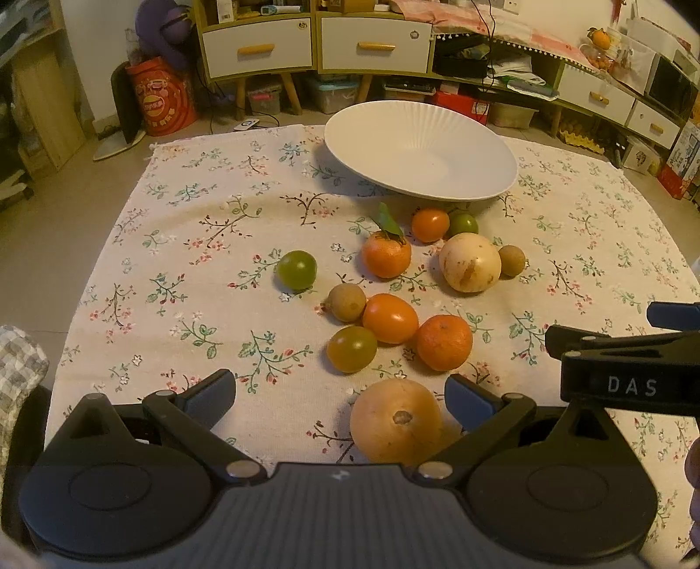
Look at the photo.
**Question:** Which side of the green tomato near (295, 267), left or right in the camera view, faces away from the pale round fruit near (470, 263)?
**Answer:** Left

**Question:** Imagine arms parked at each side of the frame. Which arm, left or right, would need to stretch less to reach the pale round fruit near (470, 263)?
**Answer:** Right

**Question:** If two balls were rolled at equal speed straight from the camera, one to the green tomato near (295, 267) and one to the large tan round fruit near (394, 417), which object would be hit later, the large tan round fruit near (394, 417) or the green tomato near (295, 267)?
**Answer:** The green tomato

